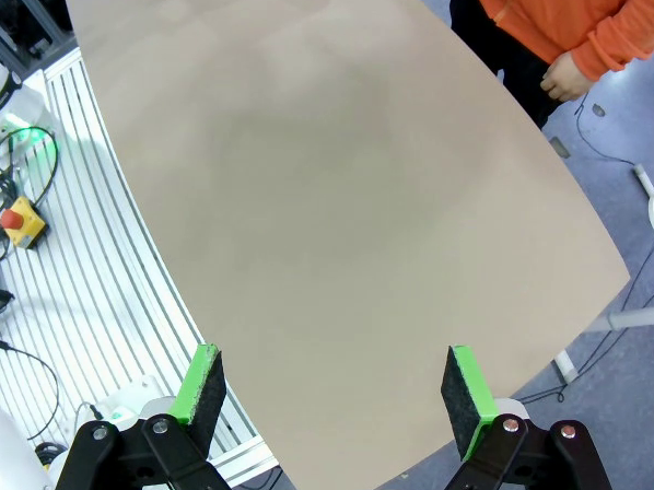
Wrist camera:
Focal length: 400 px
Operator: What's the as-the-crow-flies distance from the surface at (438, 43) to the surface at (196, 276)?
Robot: ~54.1 centimetres
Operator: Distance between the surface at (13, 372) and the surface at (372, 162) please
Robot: Best guess: 80.9 centimetres.
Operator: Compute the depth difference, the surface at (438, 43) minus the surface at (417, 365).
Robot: 11.9 centimetres behind.
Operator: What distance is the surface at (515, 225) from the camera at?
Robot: Close to 52.8 centimetres.
